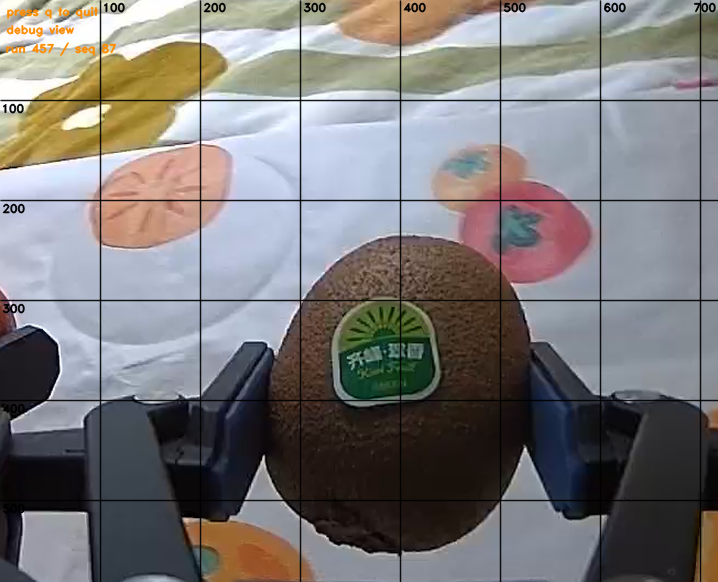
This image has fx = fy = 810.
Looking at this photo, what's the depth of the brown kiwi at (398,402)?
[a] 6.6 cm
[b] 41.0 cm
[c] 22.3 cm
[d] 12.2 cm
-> [d] 12.2 cm
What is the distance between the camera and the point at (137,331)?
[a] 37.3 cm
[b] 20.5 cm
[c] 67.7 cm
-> [a] 37.3 cm
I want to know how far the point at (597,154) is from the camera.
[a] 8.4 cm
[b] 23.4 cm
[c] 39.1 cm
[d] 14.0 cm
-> [c] 39.1 cm
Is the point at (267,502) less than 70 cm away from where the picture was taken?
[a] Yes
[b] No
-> [a] Yes
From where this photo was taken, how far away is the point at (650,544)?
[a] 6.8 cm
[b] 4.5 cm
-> [a] 6.8 cm
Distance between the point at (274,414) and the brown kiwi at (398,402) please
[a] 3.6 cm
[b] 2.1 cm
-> [b] 2.1 cm
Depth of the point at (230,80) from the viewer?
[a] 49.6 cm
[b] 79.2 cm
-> [b] 79.2 cm
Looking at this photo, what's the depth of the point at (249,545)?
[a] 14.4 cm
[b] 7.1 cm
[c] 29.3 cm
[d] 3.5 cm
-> [c] 29.3 cm
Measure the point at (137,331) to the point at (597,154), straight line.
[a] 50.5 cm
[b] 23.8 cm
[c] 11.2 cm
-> [b] 23.8 cm
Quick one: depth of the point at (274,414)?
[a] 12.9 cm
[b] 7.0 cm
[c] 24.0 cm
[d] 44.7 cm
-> [a] 12.9 cm
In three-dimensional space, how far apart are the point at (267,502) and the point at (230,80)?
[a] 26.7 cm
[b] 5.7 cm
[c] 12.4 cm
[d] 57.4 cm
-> [d] 57.4 cm
